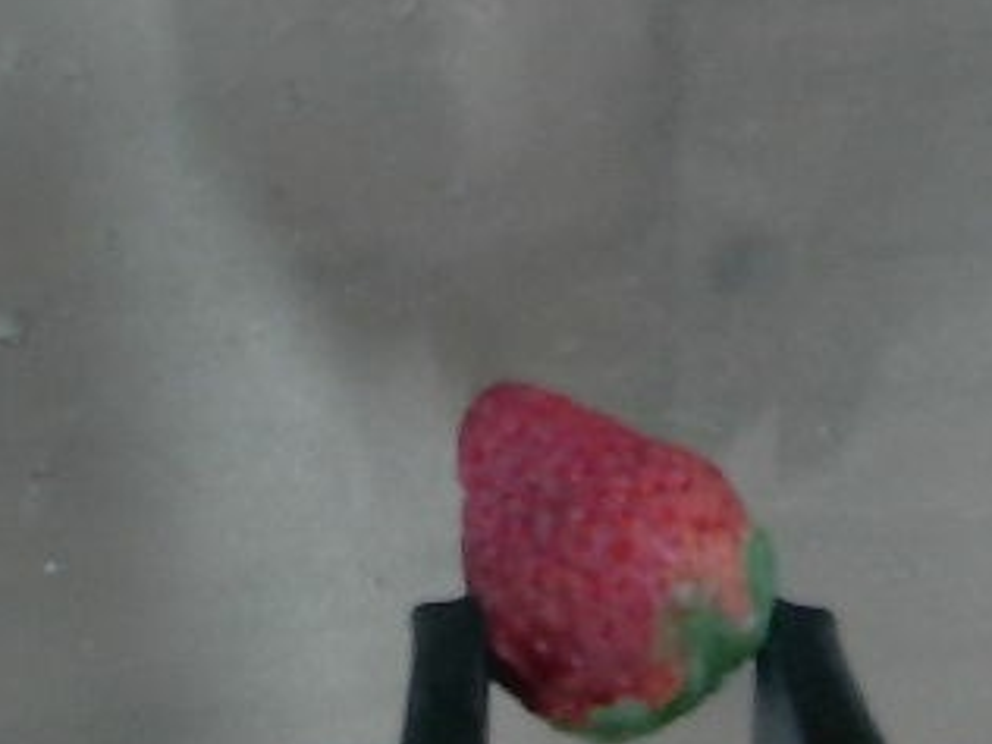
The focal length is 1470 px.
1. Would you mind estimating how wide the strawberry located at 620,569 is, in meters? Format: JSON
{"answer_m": 0.033}
